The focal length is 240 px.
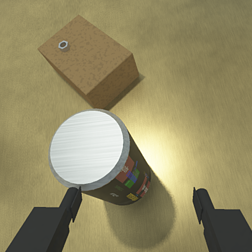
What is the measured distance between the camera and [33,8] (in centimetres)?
46.3

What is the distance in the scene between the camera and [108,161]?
0.169 metres

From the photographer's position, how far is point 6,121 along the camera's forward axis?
0.365m

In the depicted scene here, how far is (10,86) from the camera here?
1.288 ft

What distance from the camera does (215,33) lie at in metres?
0.341

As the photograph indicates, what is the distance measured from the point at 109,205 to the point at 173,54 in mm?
227

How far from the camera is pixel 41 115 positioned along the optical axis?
354mm

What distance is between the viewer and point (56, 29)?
16.66 inches

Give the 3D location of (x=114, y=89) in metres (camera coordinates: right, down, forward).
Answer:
(-0.016, -0.050, 0.321)

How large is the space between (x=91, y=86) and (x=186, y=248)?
0.210m

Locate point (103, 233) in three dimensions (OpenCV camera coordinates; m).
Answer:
(-0.025, 0.122, 0.267)

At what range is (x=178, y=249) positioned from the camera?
0.243 metres

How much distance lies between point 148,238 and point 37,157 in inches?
7.08

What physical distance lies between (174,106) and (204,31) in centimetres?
13.1

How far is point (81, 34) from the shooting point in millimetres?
332

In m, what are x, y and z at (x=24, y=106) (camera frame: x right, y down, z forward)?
(-0.156, -0.030, 0.369)
